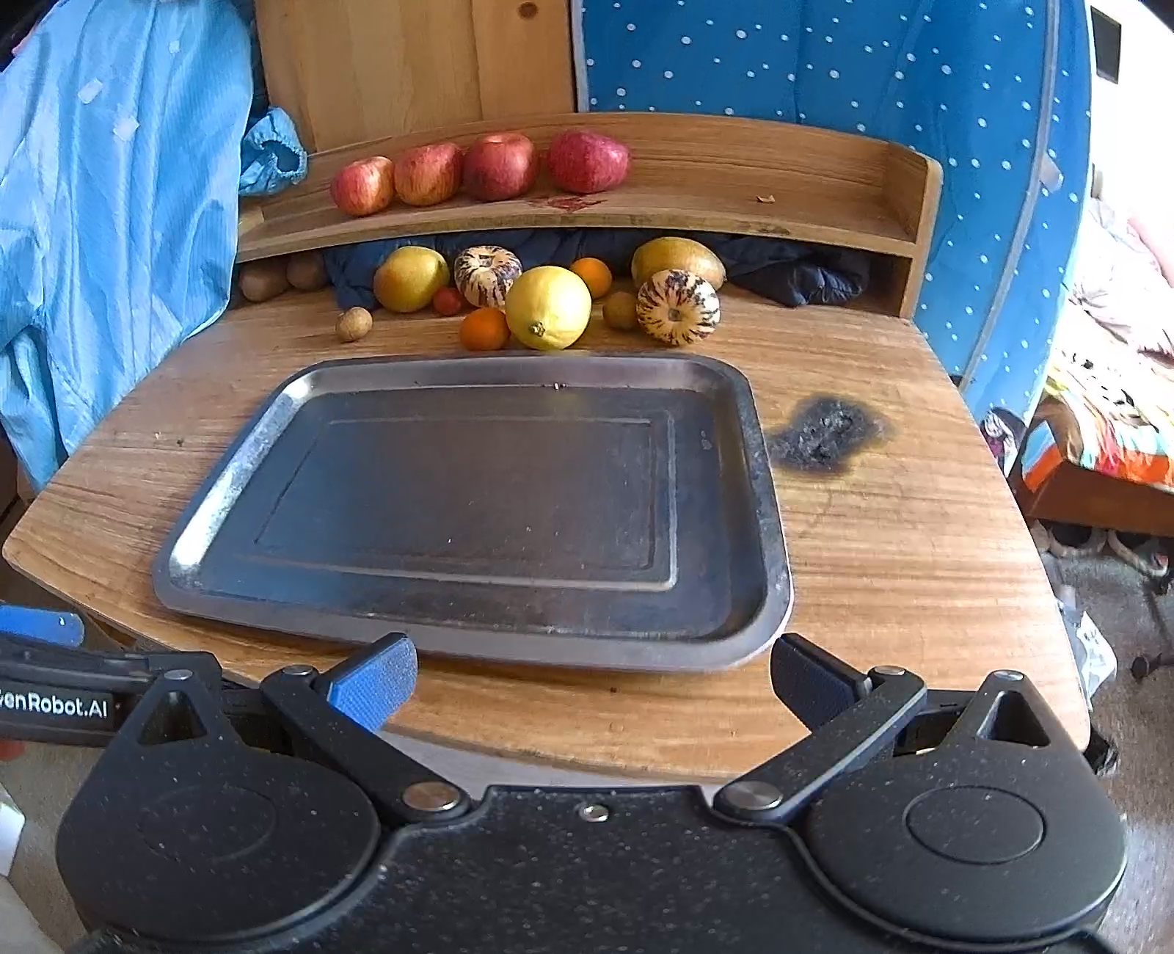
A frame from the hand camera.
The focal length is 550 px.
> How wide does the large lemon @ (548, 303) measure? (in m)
0.055
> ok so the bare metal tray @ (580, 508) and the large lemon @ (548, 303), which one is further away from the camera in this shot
large lemon
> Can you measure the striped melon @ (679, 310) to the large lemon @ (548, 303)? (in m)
0.081
